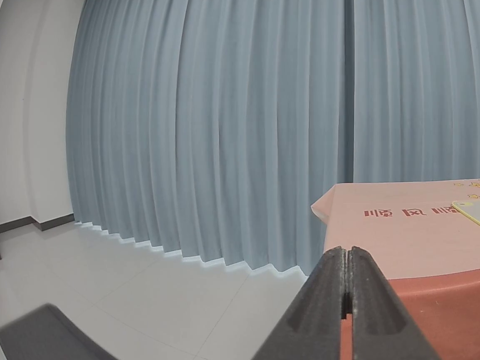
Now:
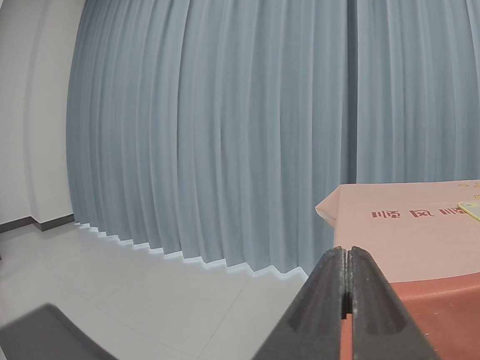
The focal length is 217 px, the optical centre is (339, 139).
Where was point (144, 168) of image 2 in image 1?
[143, 168]
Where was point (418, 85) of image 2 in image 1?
[415, 85]
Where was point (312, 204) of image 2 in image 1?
[309, 203]
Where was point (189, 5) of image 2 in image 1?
[187, 5]
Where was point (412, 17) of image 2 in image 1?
[409, 16]
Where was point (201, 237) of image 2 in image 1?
[200, 236]
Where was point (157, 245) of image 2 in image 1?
[157, 243]
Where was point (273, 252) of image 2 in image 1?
[271, 250]
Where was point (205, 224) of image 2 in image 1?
[203, 223]
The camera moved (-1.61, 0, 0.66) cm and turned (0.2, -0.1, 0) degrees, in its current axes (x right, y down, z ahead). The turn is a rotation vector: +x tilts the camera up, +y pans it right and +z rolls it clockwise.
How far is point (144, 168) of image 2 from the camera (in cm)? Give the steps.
Same point in image 1: (143, 168)
Lens distortion: too large to triangulate
Depth by eye ≈ 129.7 cm
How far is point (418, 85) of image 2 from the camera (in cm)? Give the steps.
Same point in image 1: (415, 85)
Lens distortion: small
Without the rotation = (415, 85) rotated by (-0.2, 0.1, 0) degrees = (415, 86)
Parallax in x = 415 - 418 = -3 px, too small to triangulate
Depth by eye ≈ 128.3 cm
